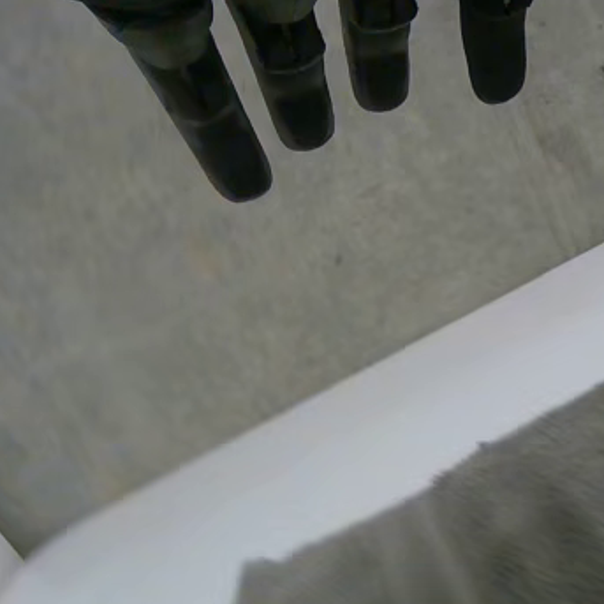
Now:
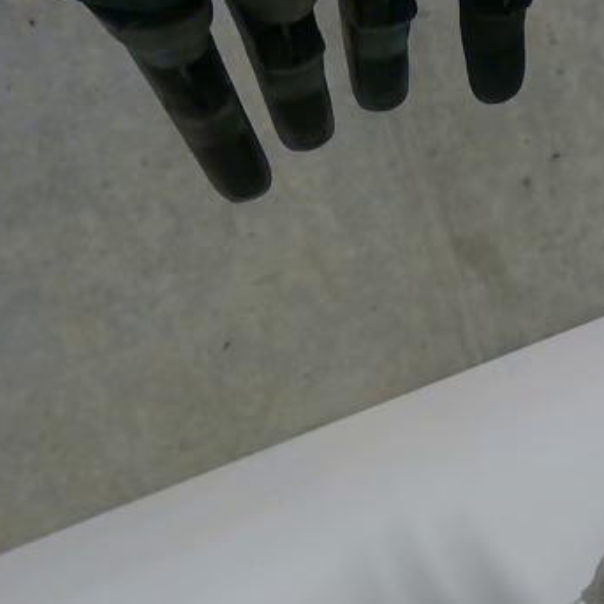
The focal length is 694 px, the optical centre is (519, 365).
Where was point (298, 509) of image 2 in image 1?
[440, 396]
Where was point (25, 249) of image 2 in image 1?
[147, 186]
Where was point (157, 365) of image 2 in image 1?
[278, 286]
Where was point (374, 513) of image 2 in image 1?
[518, 386]
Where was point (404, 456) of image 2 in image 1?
[529, 340]
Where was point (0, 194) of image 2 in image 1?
[119, 135]
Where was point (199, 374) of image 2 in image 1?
[317, 291]
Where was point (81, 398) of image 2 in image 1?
[215, 324]
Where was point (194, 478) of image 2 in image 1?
[324, 390]
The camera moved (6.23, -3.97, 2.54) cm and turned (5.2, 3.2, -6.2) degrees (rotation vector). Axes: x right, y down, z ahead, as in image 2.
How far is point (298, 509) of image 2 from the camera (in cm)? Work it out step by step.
Match in image 1: (440, 396)
Lens distortion: small
Without the rotation = (440, 396) rotated by (-5.2, -3.2, 6.2) degrees = (393, 449)
Disparity in x = 393 - 298 = 95 px
Pixels from centre = 393 - 519 = -126 px
Depth = (focal length * move right - pixels from centre * move ahead) / disparity = (694 * 6.23 - (-126) * 2.54) / 95 = (4323.62 - (-320.04)) / 95 = 4643.66 / 95 = 48.9 cm
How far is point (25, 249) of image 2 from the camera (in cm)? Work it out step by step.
Match in image 1: (147, 186)
Lens distortion: too large to triangulate
Depth by eye ≈ 53.2 cm
